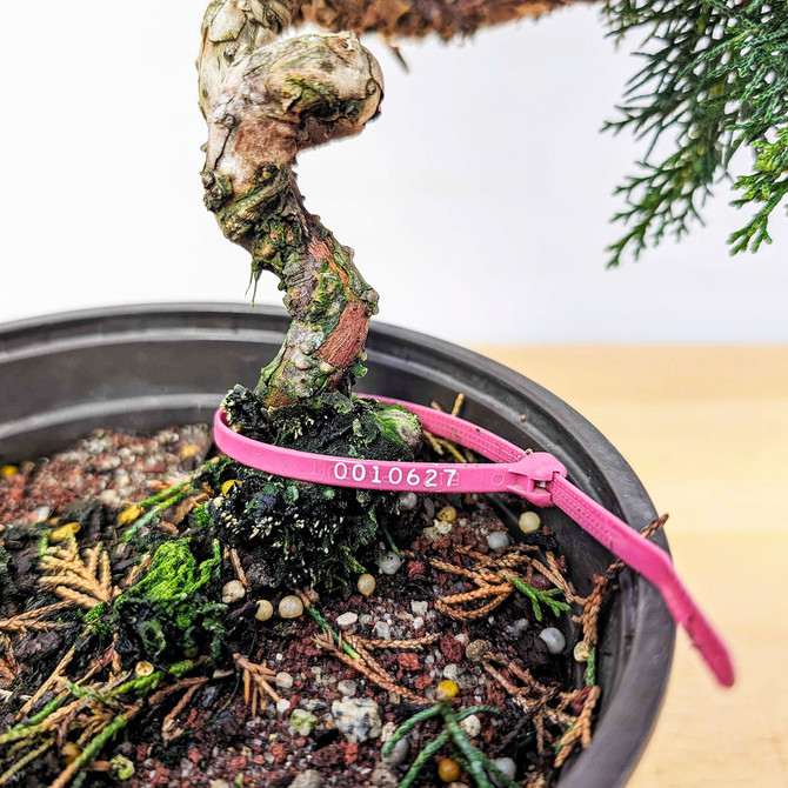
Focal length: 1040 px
Before I do anything, I need to know how wide the moss patch at pixel (172,606) is. Use a full sentence.

In reality, the moss patch at pixel (172,606) is 17 millimeters wide.

